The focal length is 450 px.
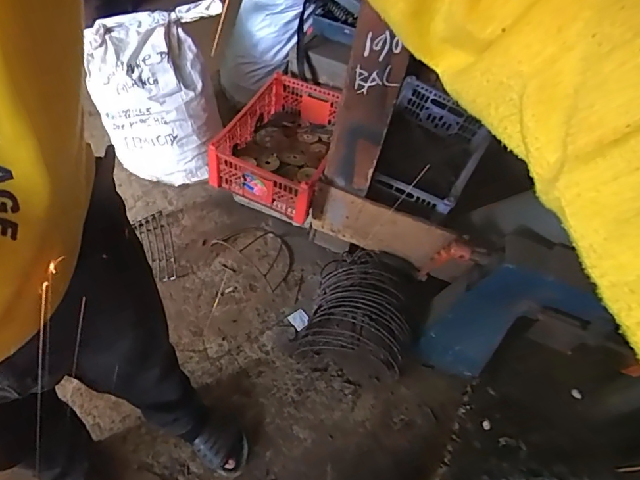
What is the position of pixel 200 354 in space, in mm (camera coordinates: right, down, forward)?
(-318, 304, 1152)

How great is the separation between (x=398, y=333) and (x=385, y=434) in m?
0.254

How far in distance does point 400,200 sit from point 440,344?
395 millimetres

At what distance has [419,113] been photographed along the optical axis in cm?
155.3

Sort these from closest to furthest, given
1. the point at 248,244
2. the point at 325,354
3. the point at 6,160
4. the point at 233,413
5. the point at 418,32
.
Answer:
the point at 418,32 < the point at 6,160 < the point at 233,413 < the point at 325,354 < the point at 248,244

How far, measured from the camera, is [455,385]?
1.232 m

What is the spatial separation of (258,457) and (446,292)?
61.1cm

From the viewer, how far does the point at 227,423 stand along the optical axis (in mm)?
1055

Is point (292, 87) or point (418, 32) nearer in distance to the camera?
point (418, 32)

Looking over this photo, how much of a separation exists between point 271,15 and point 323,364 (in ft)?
3.635

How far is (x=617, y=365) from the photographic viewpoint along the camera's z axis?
3.404 ft

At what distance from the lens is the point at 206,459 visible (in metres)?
0.981

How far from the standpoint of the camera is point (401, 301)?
120.2 cm

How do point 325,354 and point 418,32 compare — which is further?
point 325,354

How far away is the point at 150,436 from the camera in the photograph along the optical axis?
3.351ft

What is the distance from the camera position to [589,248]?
0.128 m

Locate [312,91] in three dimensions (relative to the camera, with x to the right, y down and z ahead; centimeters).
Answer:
(-2.9, -48.0, 145.9)

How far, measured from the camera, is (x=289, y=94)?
1499 millimetres

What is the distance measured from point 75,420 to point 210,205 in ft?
2.608

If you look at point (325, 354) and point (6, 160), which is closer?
point (6, 160)

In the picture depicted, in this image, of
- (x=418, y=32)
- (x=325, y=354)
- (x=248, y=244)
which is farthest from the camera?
(x=248, y=244)

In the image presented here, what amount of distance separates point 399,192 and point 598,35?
1.174 metres

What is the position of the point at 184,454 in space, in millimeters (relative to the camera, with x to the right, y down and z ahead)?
(-317, 501, 1009)
